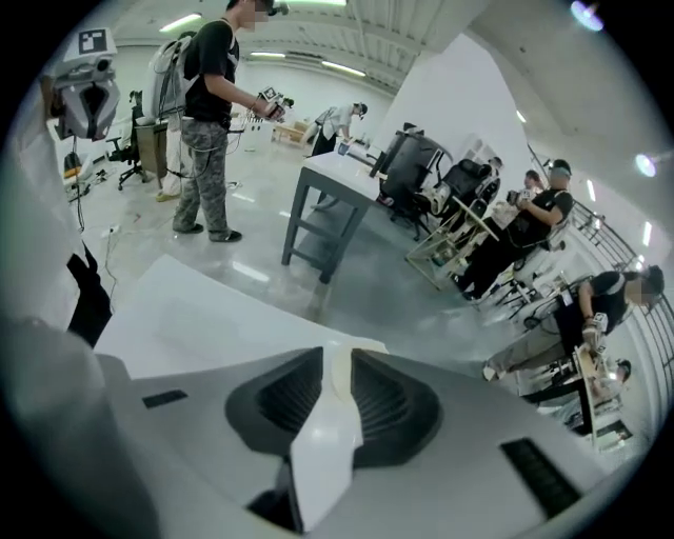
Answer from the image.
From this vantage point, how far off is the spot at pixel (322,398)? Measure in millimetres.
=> 173mm
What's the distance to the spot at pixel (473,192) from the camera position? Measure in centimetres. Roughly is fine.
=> 151cm
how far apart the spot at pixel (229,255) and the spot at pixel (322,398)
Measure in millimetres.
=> 1250mm
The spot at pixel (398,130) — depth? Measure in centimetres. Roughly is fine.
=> 180cm
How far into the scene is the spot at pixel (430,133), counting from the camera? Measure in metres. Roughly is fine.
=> 2.21m
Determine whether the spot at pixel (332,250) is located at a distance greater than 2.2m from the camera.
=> No
